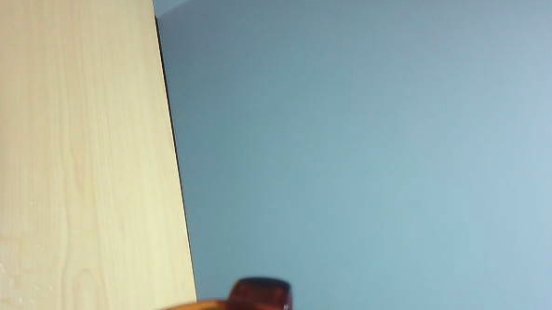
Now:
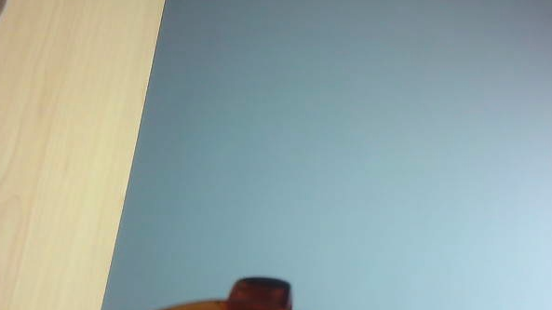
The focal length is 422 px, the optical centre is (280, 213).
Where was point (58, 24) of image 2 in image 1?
[68, 106]
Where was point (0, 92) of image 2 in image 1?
[37, 182]
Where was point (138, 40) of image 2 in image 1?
[148, 95]
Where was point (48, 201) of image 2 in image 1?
[117, 264]
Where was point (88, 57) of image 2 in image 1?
[107, 125]
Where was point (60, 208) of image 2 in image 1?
[129, 267]
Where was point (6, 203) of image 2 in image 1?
[78, 277]
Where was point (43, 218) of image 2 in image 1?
[117, 281]
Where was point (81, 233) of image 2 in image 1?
[158, 284]
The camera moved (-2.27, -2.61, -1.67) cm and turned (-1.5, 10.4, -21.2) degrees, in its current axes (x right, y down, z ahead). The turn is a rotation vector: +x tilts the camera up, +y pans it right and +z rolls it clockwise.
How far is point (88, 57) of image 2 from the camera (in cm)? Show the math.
In image 1: (107, 125)
Lens distortion: small
Corrected for the turn = (107, 125) rotated by (1.5, -10.4, 21.2) degrees = (61, 28)
Parallax in y = 28 − 57 = -29 px
Pixels from centre = 28 − 213 = -185 px
Depth = (focal length × move down − pixels from centre × move ahead) ÷ parallax = (422 × (-2.61) − (-185) × (-1.67)) ÷ (-29) = (-1101.42 − 308.95) ÷ (-29) = -1410.37 ÷ (-29) = 48.6 cm
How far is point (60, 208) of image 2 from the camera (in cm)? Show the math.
In image 1: (129, 267)
Lens distortion: small
Corrected for the turn = (129, 267) rotated by (1.5, -10.4, 21.2) degrees = (29, 182)
Parallax in x = 29 − 60 = -31 px
Pixels from centre = 29 − 280 = -251 px
Depth = (focal length × move right − pixels from centre × move ahead) ÷ parallax = (422 × (-2.27) − (-251) × (-1.67)) ÷ (-31) = (-957.94 − 419.17) ÷ (-31) = -1377.11 ÷ (-31) = 44.4 cm
